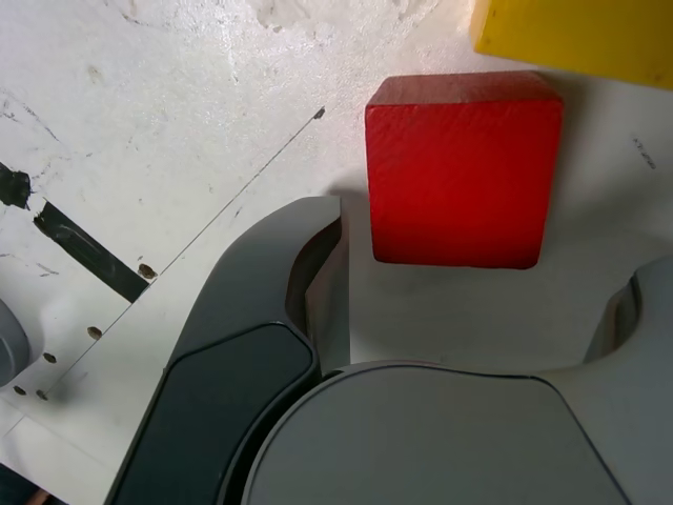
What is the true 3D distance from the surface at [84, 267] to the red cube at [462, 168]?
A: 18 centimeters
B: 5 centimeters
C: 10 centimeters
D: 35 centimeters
A
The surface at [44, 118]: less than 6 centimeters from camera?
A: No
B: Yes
A
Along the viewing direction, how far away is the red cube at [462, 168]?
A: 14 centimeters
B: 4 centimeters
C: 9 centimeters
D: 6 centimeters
C
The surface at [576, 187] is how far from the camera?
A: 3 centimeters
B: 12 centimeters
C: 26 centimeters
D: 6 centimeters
B
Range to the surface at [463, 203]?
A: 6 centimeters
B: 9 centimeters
B
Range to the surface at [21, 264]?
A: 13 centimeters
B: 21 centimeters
B
